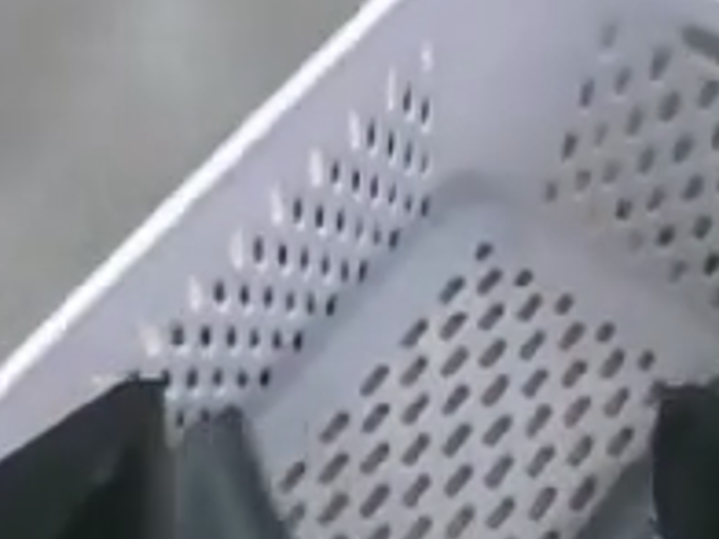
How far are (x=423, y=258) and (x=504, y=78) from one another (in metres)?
0.046

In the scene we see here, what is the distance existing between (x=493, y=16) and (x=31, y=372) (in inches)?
4.44

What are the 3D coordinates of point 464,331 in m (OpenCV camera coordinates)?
(0.023, 0.014, 0.265)

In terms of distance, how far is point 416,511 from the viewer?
0.244 metres

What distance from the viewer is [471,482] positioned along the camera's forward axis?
0.812 ft

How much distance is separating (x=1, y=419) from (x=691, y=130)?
0.462 feet

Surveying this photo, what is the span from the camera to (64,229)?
128.7 centimetres

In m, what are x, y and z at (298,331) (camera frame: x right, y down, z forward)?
(-0.013, 0.013, 0.242)

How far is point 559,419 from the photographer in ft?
0.831

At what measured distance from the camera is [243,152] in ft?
0.625

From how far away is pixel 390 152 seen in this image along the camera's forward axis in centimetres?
23.7

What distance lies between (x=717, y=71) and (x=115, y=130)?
119.0 centimetres

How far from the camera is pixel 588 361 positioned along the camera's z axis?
0.261 meters

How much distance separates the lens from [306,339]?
24.6cm

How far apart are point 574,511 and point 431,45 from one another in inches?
3.87

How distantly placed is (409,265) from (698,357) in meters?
0.066

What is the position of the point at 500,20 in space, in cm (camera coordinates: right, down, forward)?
(2.7, -4.8, 23.0)

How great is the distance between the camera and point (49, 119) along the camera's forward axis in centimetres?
135.9
